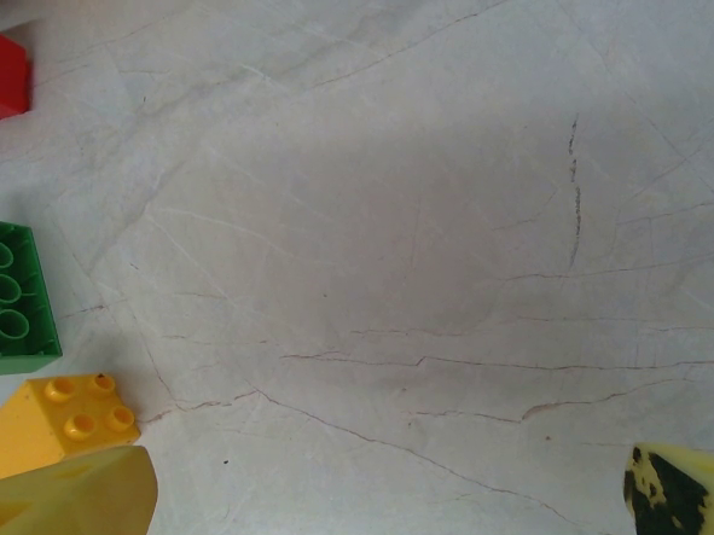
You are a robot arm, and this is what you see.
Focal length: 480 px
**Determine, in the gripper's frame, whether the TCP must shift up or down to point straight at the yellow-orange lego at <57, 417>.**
down

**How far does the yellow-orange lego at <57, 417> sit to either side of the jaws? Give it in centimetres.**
11.2 cm left

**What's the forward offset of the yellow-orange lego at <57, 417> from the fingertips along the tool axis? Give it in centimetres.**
5.7 cm

